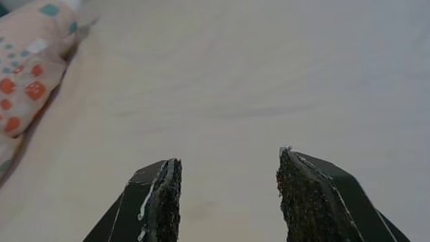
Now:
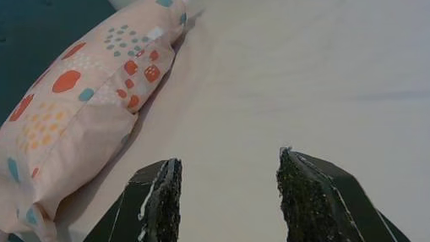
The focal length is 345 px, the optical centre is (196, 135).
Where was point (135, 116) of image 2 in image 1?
[17, 139]
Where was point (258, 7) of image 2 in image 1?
[149, 15]
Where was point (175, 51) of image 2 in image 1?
[66, 63]
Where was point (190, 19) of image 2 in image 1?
[83, 28]
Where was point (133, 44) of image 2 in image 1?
[9, 60]
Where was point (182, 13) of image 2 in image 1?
[72, 22]
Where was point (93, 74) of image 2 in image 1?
out of view
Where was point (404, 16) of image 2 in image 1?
[274, 28]
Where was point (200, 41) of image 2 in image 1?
[92, 52]
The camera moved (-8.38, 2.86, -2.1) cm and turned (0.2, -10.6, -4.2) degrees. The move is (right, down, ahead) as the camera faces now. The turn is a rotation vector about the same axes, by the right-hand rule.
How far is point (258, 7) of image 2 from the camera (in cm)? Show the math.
In image 1: (149, 15)
Lens distortion: small
Corrected for the turn = (149, 15) rotated by (-0.2, 10.6, 4.2) degrees = (222, 16)
Parallax in x = 222 − 258 = -36 px
Pixels from centre = 222 − 196 = 26 px
Depth = (focal length × move right − pixels from centre × move ahead) ÷ parallax = (345 × (-8.38) − 26 × (-2.1)) ÷ (-36) = (-2891.1 − (-54.6)) ÷ (-36) = -2836.5 ÷ (-36) = 78.8 cm
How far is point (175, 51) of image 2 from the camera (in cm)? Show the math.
In image 1: (66, 63)
Lens distortion: small
Corrected for the turn = (66, 63) rotated by (-0.2, 10.6, 4.2) degrees = (140, 61)
Parallax in x = 140 − 175 = -35 px
Pixels from centre = 140 − 196 = -56 px
Depth = (focal length × move right − pixels from centre × move ahead) ÷ parallax = (345 × (-8.38) − (-56) × (-2.1)) ÷ (-35) = (-2891.1 − 117.6) ÷ (-35) = -3008.7 ÷ (-35) = 86.0 cm
